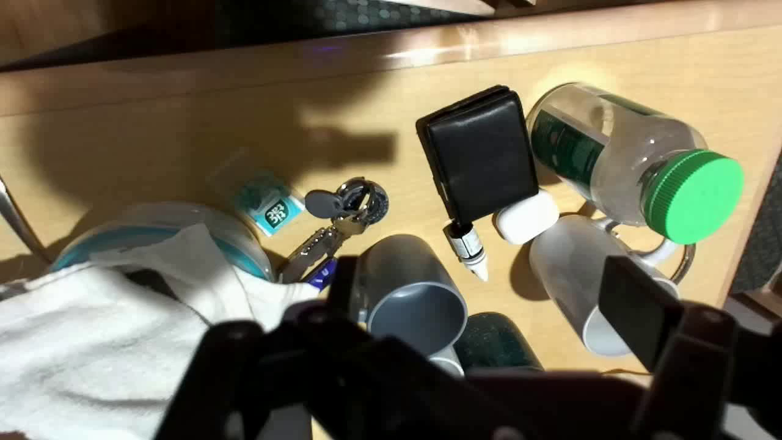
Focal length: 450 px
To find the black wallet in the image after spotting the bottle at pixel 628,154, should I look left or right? left
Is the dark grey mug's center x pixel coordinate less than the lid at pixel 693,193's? yes
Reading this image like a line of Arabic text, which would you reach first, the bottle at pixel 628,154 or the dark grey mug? the bottle
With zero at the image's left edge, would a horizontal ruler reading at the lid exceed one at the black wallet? yes
